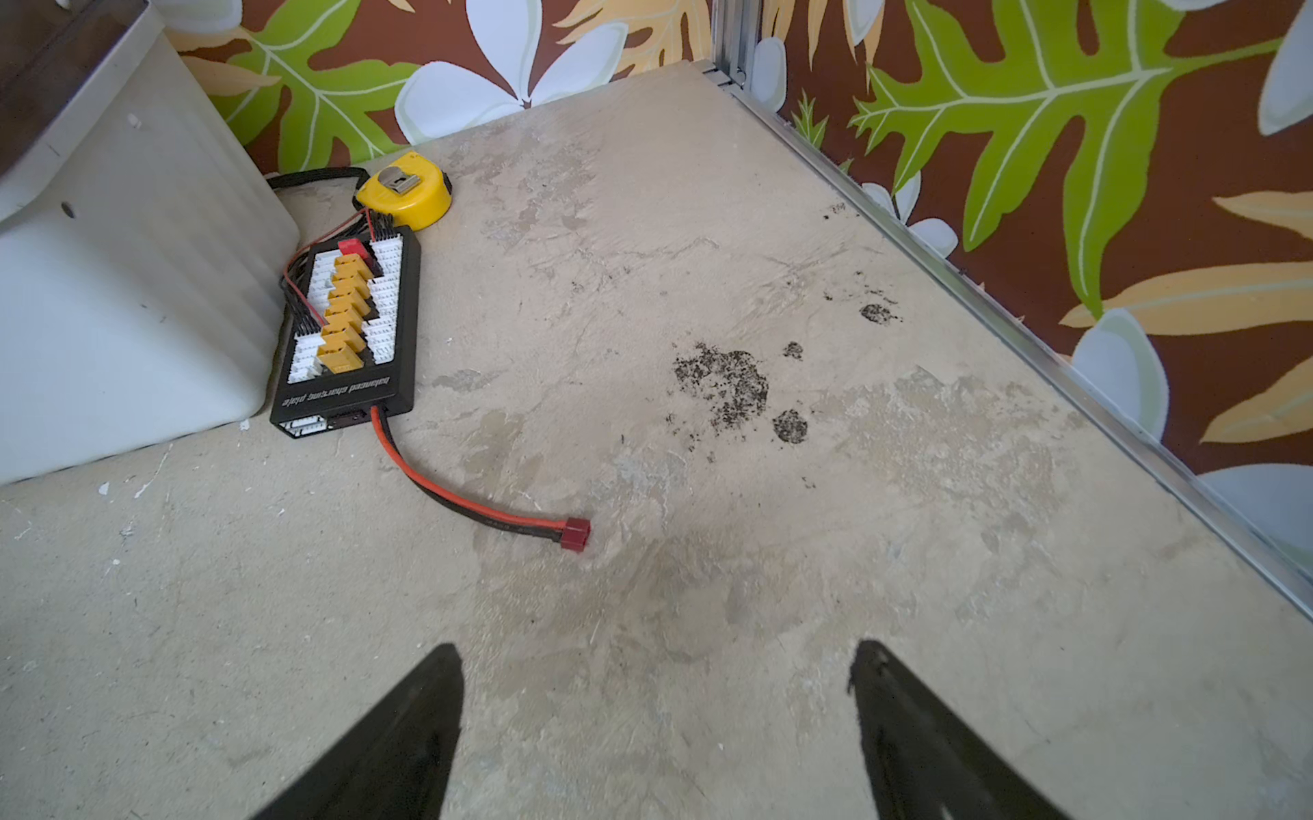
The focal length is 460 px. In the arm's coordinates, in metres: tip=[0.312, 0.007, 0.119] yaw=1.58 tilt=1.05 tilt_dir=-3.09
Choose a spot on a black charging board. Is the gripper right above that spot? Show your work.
Black charging board: at (347, 333)
Spot straight below the gripper: (672, 700)
Offset right in the image: about -0.177 m
Offset up in the image: about 0.169 m
Image right, in the arm's axes = (cos(yaw), sin(yaw)) = (cos(1.58), sin(1.58)) = (-0.009, 1.000)
Image up, in the arm's axes = (-sin(yaw), cos(yaw)) = (-1.000, -0.009)
Move = offset right * image right + offset up * image up = -0.177 * (-0.009, 1.000) + 0.169 * (-1.000, -0.009) = (-0.167, -0.179) m
Target = tip + move = (0.312, 0.007) + (-0.167, -0.179) = (0.145, -0.172) m
Distance to move = sqrt((-0.167)^2 + (-0.179)^2) = 0.245 m
Lined up (within 0.02 m)? 0.245 >= 0.02, so no
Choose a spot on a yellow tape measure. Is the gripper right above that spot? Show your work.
Yellow tape measure: at (405, 190)
Spot straight below the gripper: (672, 700)
Offset right in the image: about -0.178 m
Offset up in the image: about 0.293 m
Image right, in the arm's axes = (cos(yaw), sin(yaw)) = (cos(1.58), sin(1.58)) = (-0.009, 1.000)
Image up, in the arm's axes = (-sin(yaw), cos(yaw)) = (-1.000, -0.009)
Move = offset right * image right + offset up * image up = -0.178 * (-0.009, 1.000) + 0.293 * (-1.000, -0.009) = (-0.291, -0.181) m
Target = tip + move = (0.312, 0.007) + (-0.291, -0.181) = (0.021, -0.174) m
Distance to move = sqrt((-0.291)^2 + (-0.181)^2) = 0.343 m
Lined up (within 0.02 m)? 0.343 >= 0.02, so no
